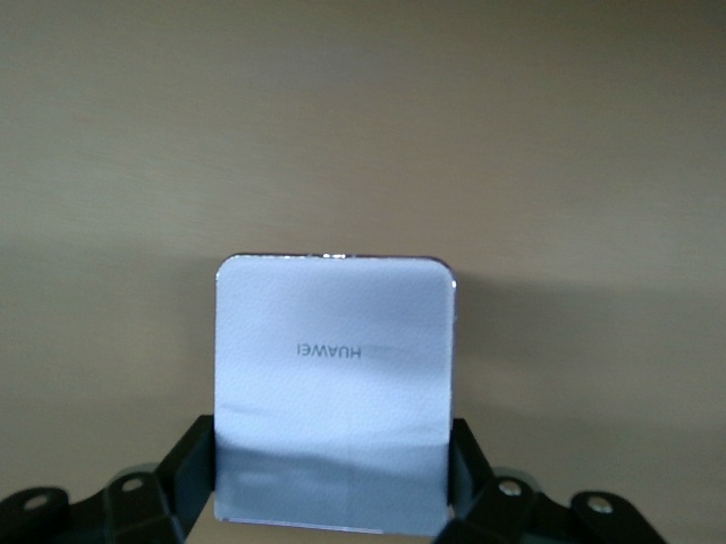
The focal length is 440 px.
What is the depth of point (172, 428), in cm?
17.6
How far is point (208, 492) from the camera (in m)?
0.14
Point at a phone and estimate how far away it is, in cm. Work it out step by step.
Pixel: (334, 345)
Endpoints: (215, 390), (452, 397)
Apparent span = √((452 - 215)² + (397 - 390)²) = 237 px
Real span ≈ 7.2 cm
Depth = focal length × real span / apparent span = 440 × 7.2 / 237 = 13.4 cm
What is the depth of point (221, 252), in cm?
17.3
